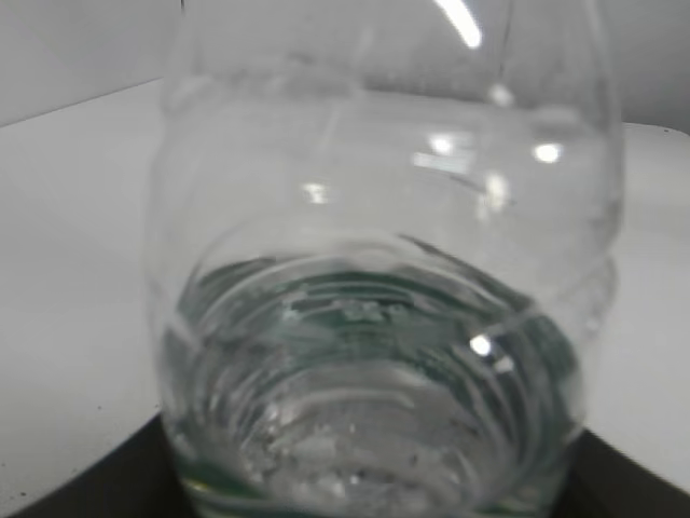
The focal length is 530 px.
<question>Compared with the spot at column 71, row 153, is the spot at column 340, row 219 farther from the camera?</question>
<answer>nope</answer>
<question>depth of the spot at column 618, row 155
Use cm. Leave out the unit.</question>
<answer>43.8</answer>
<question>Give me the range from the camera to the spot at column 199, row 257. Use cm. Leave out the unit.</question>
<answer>28.1</answer>
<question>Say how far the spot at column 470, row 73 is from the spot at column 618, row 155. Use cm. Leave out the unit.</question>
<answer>14.6</answer>
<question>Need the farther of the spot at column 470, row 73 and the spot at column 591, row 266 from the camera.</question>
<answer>spot at column 470, row 73</answer>
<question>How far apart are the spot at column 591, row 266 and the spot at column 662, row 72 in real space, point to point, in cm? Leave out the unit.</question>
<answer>32.2</answer>
